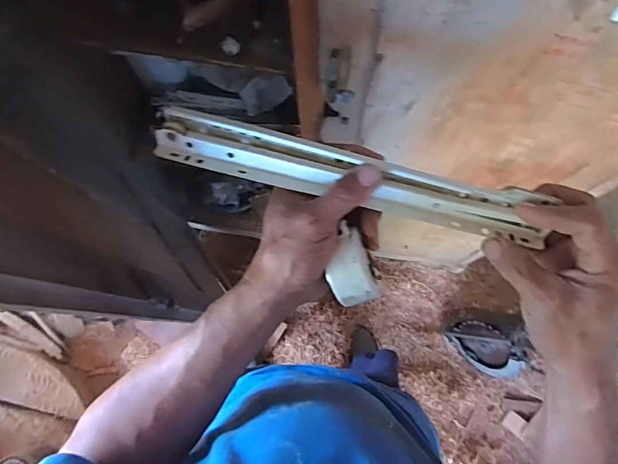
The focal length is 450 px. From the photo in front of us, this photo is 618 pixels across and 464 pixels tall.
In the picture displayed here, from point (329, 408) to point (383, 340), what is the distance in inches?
45.18

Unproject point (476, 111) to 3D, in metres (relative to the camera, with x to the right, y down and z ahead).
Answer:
(0.193, -0.139, 0.522)

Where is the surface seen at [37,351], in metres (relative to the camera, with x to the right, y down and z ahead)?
(-0.929, 0.408, 1.550)

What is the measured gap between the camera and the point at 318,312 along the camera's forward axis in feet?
4.712

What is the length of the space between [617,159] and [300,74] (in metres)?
0.436

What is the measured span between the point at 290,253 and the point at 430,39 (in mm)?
246

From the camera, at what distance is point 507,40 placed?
1.321 ft

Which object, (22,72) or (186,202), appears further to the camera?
(186,202)

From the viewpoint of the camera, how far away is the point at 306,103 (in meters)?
0.605

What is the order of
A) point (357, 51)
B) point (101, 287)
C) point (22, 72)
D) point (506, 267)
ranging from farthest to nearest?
point (22, 72), point (357, 51), point (101, 287), point (506, 267)

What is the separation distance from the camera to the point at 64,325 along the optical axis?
1.591 metres

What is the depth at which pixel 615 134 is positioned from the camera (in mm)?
536

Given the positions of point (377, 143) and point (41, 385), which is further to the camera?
point (41, 385)

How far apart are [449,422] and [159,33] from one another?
1.351 m

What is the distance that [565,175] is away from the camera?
0.646m

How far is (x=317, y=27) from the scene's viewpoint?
43.1 centimetres

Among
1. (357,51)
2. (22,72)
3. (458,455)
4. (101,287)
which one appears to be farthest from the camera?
(458,455)

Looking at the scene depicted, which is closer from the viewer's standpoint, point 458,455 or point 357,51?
point 357,51

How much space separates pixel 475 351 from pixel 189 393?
1.318m

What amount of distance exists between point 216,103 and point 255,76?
26.6cm

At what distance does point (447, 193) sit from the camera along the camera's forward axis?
0.339 metres

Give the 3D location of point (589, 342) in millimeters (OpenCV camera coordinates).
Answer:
(191, 75, 308)

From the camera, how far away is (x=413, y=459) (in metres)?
0.370
